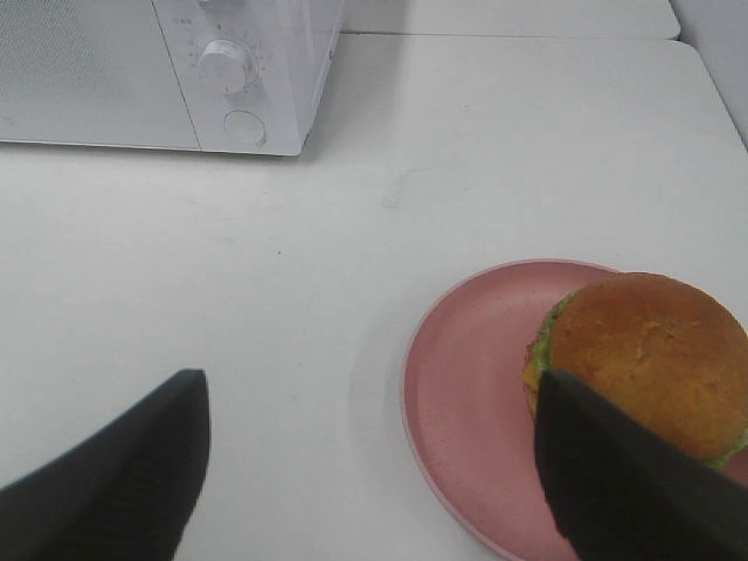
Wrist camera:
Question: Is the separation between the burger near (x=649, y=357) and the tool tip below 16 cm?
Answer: No.

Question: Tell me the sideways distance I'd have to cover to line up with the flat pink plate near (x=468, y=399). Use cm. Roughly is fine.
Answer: 6 cm right.

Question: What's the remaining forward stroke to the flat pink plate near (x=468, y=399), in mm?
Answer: About 207 mm.

